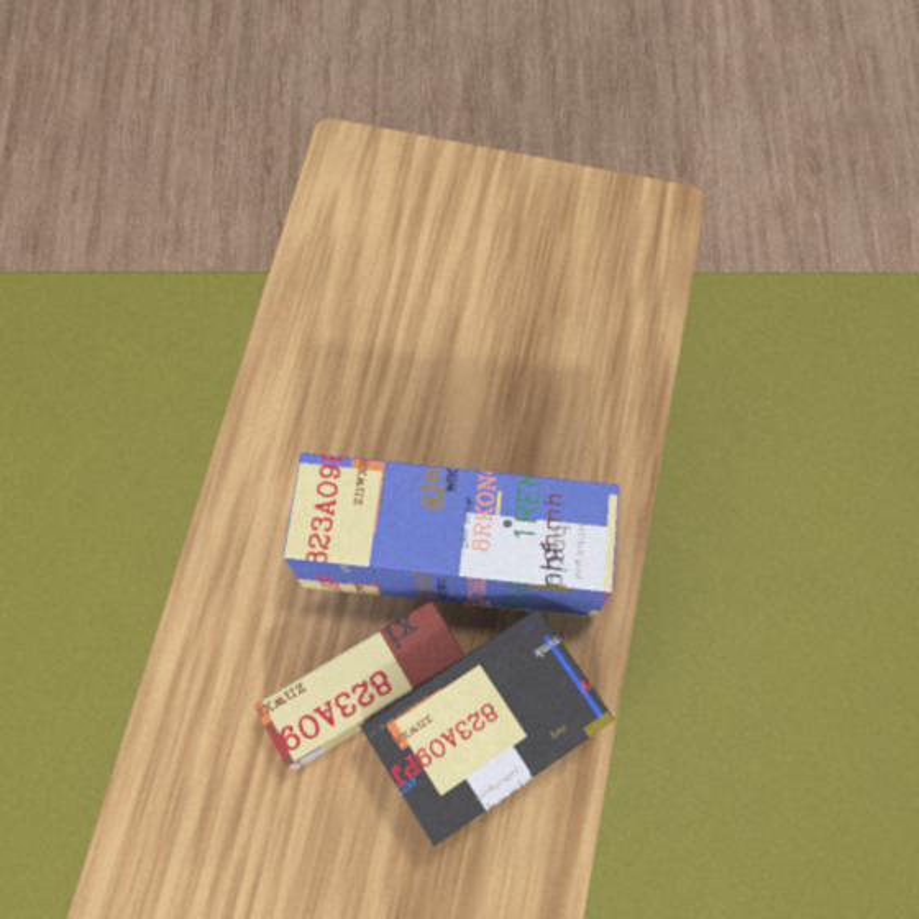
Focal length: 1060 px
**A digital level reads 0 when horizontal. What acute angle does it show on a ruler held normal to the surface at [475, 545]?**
90°

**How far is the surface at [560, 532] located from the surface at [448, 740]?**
0.099 meters

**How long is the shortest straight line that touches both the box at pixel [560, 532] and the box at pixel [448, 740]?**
0.007 meters

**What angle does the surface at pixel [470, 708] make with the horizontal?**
0°

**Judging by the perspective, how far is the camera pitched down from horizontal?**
71°

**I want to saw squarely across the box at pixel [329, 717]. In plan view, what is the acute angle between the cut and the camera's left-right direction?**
59°

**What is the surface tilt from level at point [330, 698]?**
0°

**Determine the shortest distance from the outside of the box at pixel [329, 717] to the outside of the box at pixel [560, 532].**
0.005 meters

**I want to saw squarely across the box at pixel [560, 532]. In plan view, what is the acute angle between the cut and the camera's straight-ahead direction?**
6°

